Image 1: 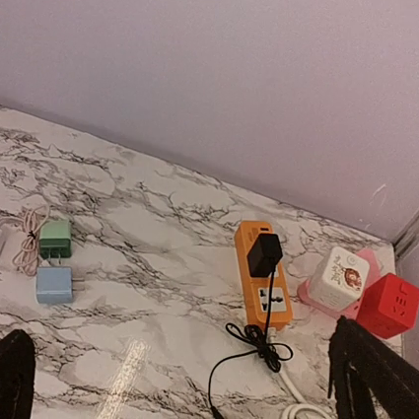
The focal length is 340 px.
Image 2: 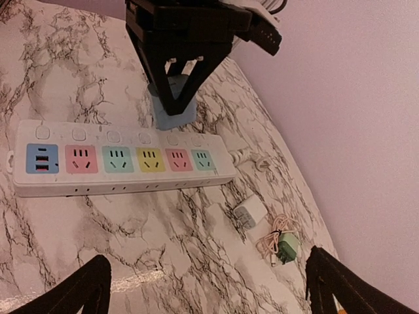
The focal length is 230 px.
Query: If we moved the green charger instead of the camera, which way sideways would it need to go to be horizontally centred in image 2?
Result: left
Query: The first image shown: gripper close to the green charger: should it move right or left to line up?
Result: left
